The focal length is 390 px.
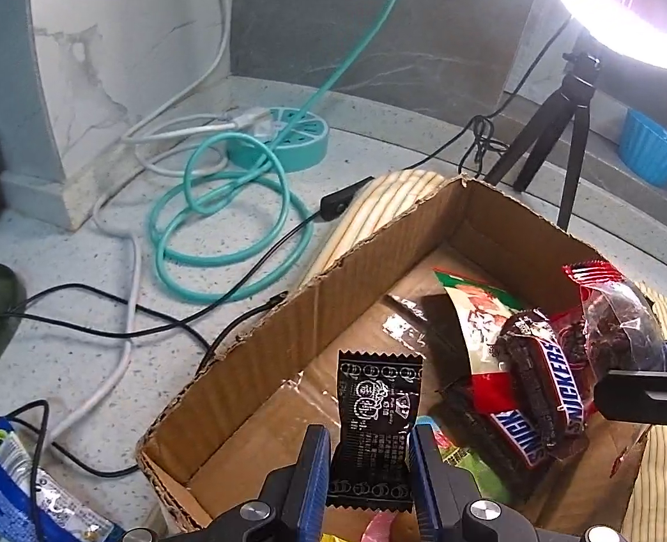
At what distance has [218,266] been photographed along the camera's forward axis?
0.307m

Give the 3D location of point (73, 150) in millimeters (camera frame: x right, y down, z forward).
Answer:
(-247, -124, 302)

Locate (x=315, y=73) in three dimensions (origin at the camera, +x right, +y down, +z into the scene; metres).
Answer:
(-0.028, -0.261, 0.468)

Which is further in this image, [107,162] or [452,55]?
[452,55]

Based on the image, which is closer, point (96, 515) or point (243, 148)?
point (96, 515)

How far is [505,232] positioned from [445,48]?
0.272m

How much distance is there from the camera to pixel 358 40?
1.387 ft

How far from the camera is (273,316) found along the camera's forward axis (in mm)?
158

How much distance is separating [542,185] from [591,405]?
13.34 inches

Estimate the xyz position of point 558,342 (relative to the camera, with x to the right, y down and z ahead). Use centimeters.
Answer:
(12.5, 3.6, 19.1)

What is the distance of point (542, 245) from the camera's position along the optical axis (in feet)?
0.786

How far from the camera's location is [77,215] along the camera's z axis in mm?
322

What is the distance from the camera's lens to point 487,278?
0.268 metres

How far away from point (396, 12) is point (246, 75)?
0.733 feet

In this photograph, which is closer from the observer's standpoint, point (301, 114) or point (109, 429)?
point (109, 429)

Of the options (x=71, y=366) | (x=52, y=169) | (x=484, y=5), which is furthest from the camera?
(x=484, y=5)

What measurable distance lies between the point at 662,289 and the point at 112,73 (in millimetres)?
672

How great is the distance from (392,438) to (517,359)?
0.359 feet

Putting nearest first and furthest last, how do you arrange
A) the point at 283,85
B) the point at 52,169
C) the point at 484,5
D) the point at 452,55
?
the point at 52,169, the point at 484,5, the point at 452,55, the point at 283,85

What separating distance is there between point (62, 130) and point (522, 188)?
19.86 inches

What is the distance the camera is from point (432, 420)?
0.189 meters

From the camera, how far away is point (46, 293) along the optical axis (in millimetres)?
271

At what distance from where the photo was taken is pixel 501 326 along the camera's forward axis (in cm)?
20.0
